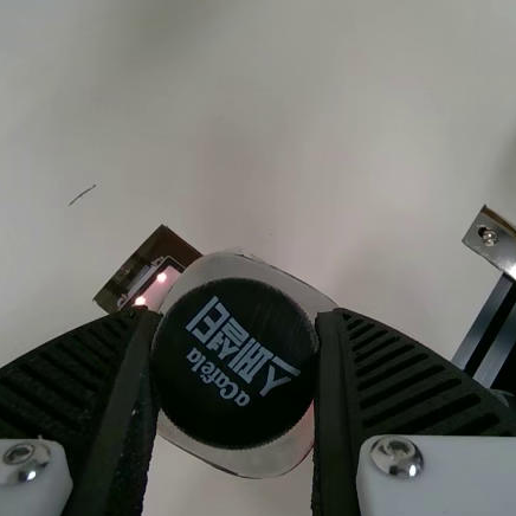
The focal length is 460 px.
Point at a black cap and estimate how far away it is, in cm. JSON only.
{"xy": [233, 352], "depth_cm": 10.5}
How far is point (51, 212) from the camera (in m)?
0.321
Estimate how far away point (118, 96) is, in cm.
34.8
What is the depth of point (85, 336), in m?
0.108
